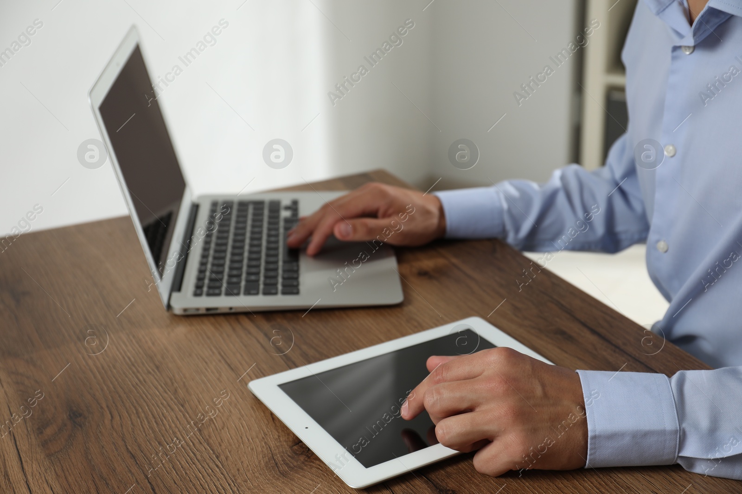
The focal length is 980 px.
Length of the straight line joining the shirt cuff at (629,419) and the tablet at (373,401) in centimetres?
Answer: approx 21.2 cm
Camera-wise, the tablet at (373,401) or the laptop keyboard at (248,250), which is closer?
Answer: The nearer one is the tablet.
